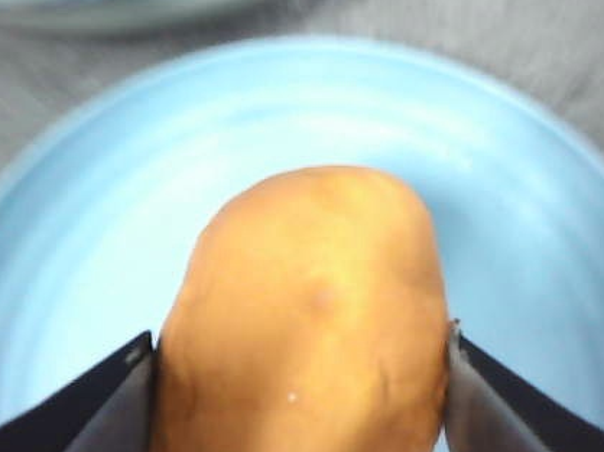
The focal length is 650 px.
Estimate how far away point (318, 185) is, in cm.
12.8
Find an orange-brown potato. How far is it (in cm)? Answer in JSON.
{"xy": [305, 370], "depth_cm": 10.3}
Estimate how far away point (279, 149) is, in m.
0.20
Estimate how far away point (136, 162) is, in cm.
19.3
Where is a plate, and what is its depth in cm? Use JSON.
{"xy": [571, 283], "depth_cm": 18.0}
